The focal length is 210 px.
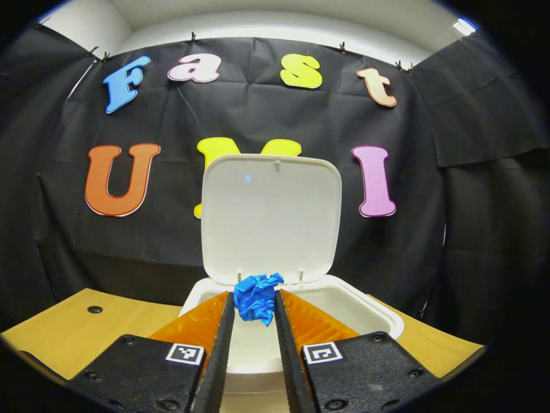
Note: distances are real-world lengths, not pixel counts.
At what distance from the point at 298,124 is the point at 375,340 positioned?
2.457 ft

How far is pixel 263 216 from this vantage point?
0.258 metres

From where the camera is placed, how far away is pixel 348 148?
71.4 cm

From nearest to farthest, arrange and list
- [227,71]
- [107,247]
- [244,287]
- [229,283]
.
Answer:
[244,287] < [229,283] < [107,247] < [227,71]

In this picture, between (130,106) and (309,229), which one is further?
(130,106)

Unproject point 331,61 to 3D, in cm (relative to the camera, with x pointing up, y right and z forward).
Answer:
(77.2, 28.9, 72.7)

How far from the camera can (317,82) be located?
0.714 m

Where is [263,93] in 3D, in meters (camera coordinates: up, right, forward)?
(0.480, -0.034, 0.670)

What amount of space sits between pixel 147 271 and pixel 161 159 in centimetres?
41.4

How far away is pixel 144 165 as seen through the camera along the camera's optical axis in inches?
22.23

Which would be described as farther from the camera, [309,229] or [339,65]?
[339,65]

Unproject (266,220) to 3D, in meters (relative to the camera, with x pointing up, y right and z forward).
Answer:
(-0.020, -0.010, 0.259)

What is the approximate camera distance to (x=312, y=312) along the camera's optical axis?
0.352ft

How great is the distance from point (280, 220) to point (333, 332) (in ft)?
0.618

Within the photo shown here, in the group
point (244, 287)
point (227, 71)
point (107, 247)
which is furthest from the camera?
point (227, 71)

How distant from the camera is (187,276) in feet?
1.814

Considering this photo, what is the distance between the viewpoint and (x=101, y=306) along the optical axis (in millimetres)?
399

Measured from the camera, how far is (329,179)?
0.883 ft

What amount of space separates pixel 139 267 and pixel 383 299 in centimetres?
88.9

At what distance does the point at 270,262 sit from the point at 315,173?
0.477 ft

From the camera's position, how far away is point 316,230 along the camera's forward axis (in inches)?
10.76

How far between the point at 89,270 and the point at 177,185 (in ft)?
1.625

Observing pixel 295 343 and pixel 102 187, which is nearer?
pixel 295 343
